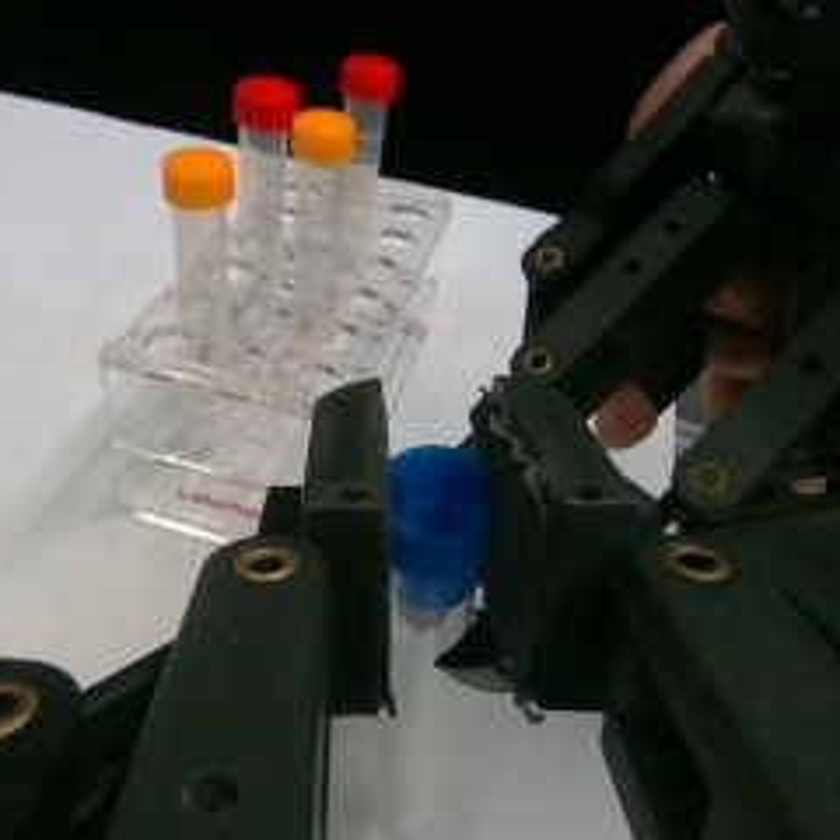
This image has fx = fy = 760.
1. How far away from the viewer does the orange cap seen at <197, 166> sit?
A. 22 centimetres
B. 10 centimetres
A
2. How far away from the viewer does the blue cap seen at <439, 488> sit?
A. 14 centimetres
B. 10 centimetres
B
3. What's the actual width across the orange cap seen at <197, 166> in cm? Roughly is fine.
2 centimetres
